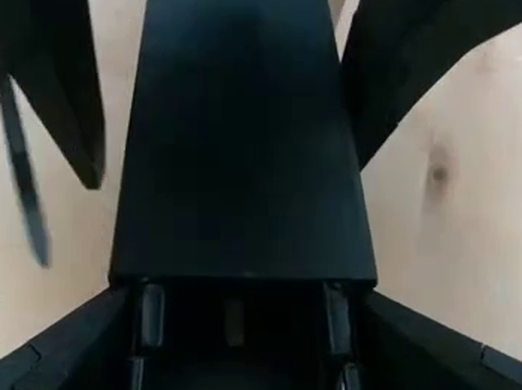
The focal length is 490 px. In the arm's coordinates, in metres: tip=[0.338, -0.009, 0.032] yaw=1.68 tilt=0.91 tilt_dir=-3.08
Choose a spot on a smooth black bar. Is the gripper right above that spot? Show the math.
Smooth black bar: pixel (242, 209)
Spot straight below the gripper: (245, 310)
Error right in the image: about -0.003 m
Error up in the image: about 0.011 m
Image right, in the arm's axes = (cos(yaw), sin(yaw)) = (cos(1.68), sin(1.68)) = (-0.109, 0.994)
Image up, in the arm's axes = (-sin(yaw), cos(yaw)) = (-0.994, -0.109)
Move = error right * image right + error up * image up = -0.003 * (-0.109, 0.994) + 0.011 * (-0.994, -0.109) = (-0.011, -0.004) m
Target = tip + move = (0.338, -0.009) + (-0.011, -0.004) = (0.327, -0.013) m
Length of the move = sqrt((-0.011)^2 + (-0.004)^2) = 0.012 m
Lined up (within 0.02 m)? 0.012 < 0.02, so yes
